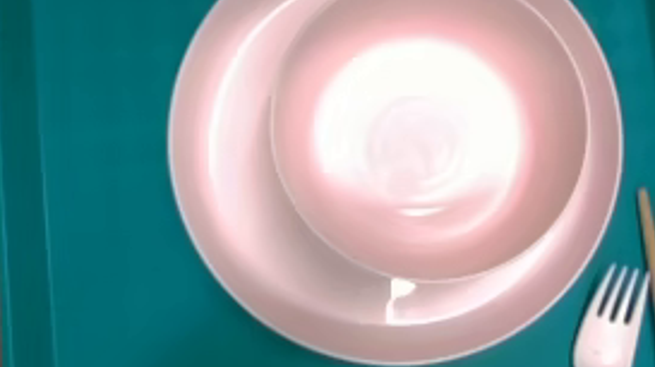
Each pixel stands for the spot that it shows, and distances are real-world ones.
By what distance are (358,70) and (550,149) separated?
0.286 feet

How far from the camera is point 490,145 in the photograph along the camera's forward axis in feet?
1.073

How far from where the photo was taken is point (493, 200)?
1.058ft

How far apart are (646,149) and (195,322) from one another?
0.677 ft

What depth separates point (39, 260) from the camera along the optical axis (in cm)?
33.1

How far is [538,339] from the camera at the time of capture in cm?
31.9

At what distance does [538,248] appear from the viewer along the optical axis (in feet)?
1.040

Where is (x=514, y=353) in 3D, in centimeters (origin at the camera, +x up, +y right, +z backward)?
(-7.1, 7.9, -31.8)

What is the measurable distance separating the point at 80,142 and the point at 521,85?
189mm

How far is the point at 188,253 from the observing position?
332 millimetres

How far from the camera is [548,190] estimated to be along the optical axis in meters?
0.316

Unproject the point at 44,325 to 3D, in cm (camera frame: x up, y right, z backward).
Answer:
(-5.8, -11.5, -32.7)

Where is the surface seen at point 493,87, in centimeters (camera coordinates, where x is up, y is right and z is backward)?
(4.1, 7.1, -33.1)

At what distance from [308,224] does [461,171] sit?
7.2 cm

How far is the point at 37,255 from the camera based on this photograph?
1.085ft

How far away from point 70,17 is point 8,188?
0.079 metres

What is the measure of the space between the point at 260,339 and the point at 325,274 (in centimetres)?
3.8

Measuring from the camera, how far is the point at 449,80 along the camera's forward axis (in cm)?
33.2
